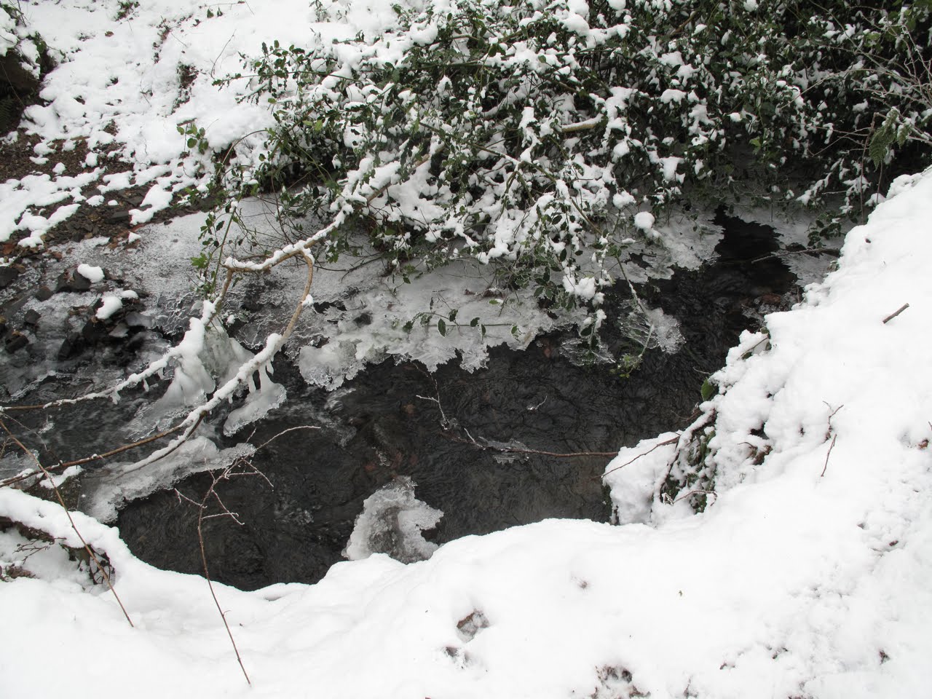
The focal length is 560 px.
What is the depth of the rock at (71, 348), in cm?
403.1
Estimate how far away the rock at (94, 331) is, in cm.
409.4
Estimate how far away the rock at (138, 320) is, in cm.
419.1
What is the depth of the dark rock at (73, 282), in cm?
437.1
